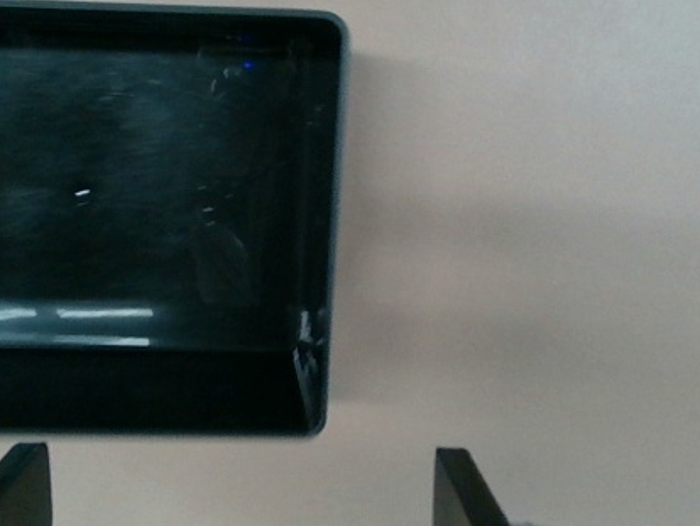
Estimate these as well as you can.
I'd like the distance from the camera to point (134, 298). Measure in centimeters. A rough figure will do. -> 45
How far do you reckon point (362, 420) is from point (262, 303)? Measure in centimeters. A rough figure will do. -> 12
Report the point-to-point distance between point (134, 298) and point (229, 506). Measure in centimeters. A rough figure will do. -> 19
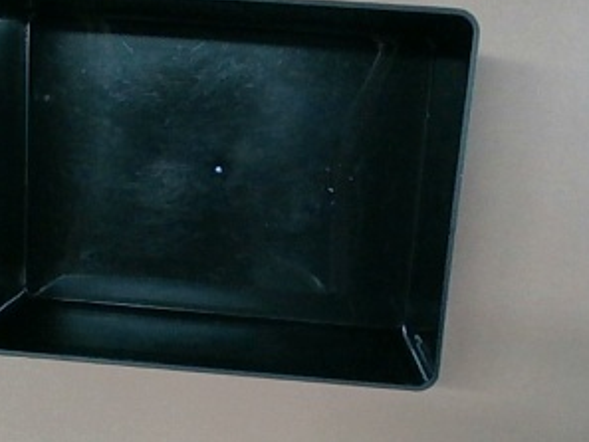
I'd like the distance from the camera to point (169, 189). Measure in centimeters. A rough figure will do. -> 58
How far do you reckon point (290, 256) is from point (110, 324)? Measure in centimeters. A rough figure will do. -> 14
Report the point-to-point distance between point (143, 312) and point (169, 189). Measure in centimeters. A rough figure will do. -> 10
